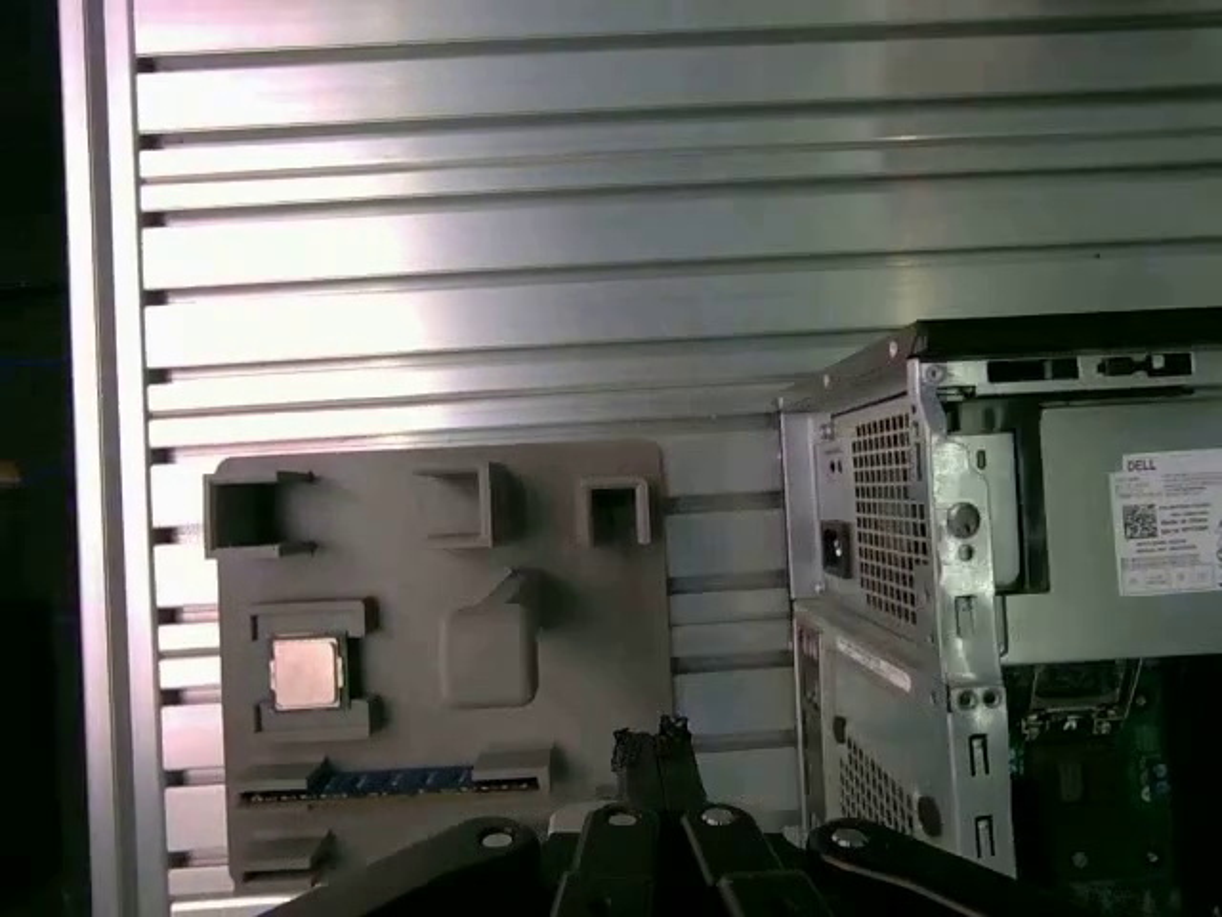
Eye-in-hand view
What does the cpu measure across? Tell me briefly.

My estimate is 3.5cm.

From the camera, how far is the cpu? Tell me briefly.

Looks like 35.1cm.

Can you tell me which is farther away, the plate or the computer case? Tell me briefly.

The plate, it's more distant.

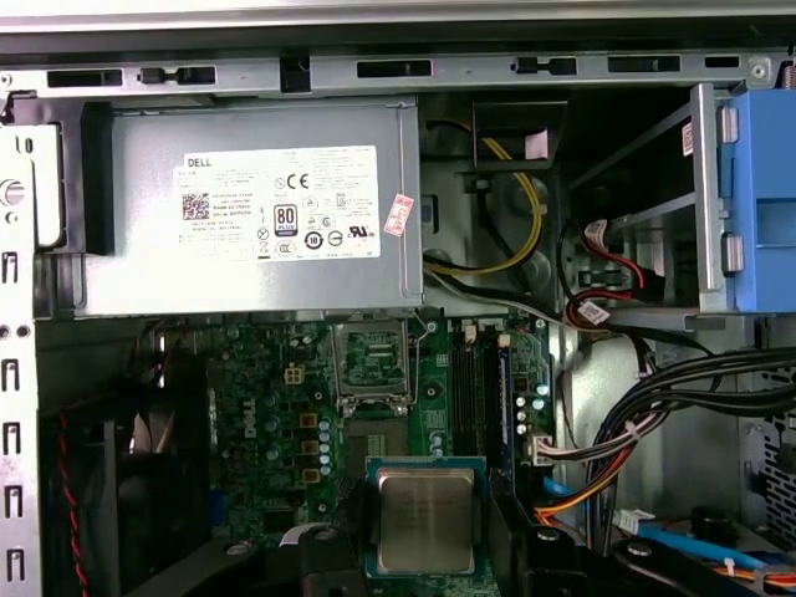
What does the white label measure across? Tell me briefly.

My estimate is 4.3cm.

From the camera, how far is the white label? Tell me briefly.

Looks like 18.6cm.

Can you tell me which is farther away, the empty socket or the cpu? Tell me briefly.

The empty socket, it's more distant.

